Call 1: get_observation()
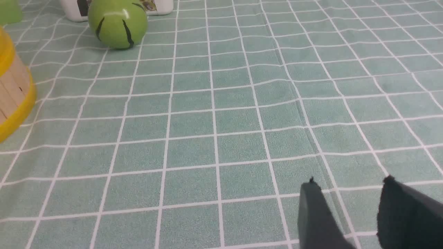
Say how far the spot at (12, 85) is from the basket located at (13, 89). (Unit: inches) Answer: 0.2 inches.
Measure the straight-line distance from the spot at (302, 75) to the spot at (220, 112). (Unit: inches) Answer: 4.6 inches.
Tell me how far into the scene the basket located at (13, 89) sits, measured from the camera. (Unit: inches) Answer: 13.0 inches.
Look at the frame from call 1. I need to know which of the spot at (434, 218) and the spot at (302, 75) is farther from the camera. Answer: The spot at (302, 75).
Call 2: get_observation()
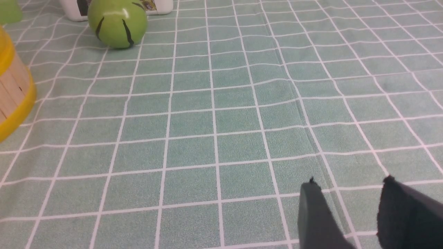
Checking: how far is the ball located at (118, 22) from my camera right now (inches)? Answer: 15.9 inches.
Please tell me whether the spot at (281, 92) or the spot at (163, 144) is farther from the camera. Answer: The spot at (281, 92).
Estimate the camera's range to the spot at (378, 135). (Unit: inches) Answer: 11.9 inches.
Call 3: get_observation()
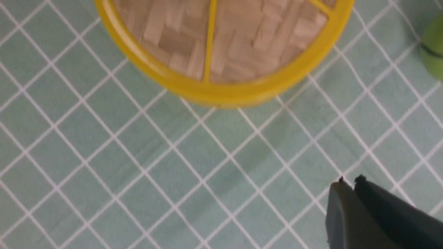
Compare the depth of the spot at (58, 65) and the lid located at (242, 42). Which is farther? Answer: The spot at (58, 65).
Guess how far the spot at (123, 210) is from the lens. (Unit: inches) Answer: 13.5 inches.
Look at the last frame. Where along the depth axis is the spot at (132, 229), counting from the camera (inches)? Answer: 13.5 inches.
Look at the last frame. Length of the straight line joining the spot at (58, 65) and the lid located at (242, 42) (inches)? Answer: 8.3 inches.
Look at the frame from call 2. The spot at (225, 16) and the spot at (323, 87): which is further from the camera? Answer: The spot at (225, 16).
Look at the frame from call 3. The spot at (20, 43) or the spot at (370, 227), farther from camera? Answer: The spot at (20, 43).
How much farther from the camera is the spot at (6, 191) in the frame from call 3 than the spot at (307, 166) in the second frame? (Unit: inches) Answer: 2.4 inches.
